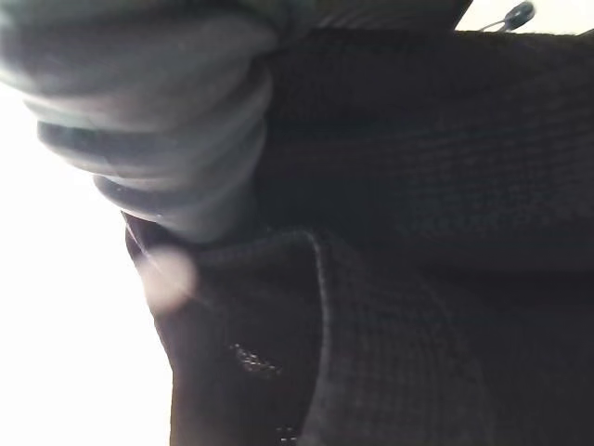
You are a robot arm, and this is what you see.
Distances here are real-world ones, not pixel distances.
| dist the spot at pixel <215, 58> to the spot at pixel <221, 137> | 1.6cm |
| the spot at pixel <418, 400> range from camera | 6.0cm |
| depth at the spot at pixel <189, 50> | 5.4cm |
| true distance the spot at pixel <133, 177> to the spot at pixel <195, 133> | 1.8cm |
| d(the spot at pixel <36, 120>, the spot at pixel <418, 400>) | 10.1cm |
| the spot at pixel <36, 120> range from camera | 6.5cm |
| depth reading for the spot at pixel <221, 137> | 6.7cm |
